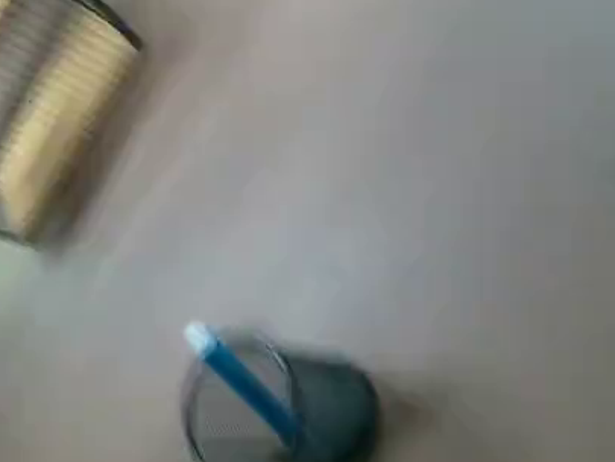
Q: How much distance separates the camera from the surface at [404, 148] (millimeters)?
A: 422 millimeters.
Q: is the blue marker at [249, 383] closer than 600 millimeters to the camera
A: Yes.
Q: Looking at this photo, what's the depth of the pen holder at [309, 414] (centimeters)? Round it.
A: 35 centimeters.
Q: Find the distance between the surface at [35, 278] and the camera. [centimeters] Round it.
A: 68 centimeters.
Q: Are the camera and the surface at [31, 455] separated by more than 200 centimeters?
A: No.
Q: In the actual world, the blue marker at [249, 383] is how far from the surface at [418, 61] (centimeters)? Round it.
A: 26 centimeters.
